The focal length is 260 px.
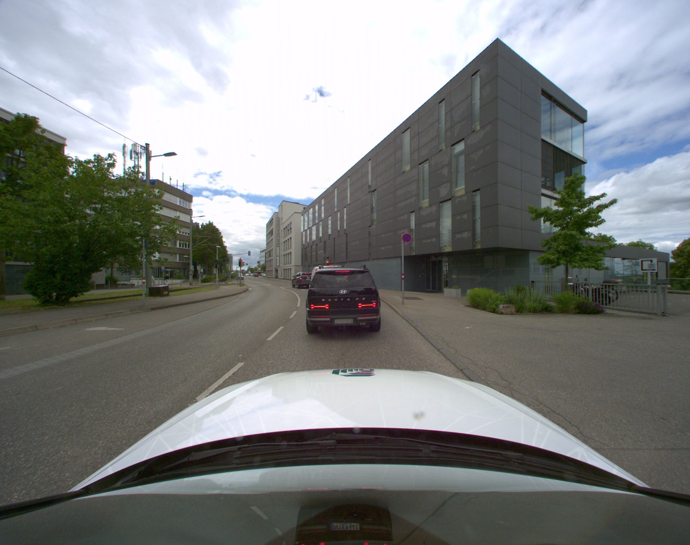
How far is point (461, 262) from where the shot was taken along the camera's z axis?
736 inches

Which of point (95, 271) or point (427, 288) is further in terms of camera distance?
point (427, 288)

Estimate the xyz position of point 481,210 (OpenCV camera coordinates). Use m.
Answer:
(7.05, -3.19, 13.80)

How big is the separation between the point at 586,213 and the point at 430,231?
872 centimetres

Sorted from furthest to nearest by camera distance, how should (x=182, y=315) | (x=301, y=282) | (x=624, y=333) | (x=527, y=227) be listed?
(x=301, y=282) > (x=527, y=227) > (x=182, y=315) > (x=624, y=333)

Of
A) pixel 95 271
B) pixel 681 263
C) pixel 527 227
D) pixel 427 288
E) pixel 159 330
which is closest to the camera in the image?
pixel 159 330

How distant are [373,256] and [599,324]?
18007mm

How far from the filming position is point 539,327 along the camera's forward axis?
22.2 feet

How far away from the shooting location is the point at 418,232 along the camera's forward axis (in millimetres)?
18477

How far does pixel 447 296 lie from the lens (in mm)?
15652

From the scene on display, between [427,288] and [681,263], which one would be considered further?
[681,263]

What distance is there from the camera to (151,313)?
1049 centimetres

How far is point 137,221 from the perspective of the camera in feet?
39.1

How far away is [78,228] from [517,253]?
21.4 metres

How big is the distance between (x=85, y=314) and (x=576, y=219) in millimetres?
17952

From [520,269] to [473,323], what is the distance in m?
10.6

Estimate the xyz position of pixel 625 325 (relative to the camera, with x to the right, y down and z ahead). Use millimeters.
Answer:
(7771, 1498, 7264)

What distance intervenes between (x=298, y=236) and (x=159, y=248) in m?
43.1

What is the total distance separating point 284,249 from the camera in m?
65.3

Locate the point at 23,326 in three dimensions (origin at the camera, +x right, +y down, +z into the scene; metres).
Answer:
(-8.81, 1.49, 6.97)

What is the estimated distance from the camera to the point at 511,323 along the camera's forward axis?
7.30m

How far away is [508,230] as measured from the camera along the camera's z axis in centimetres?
1330

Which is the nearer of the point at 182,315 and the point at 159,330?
the point at 159,330
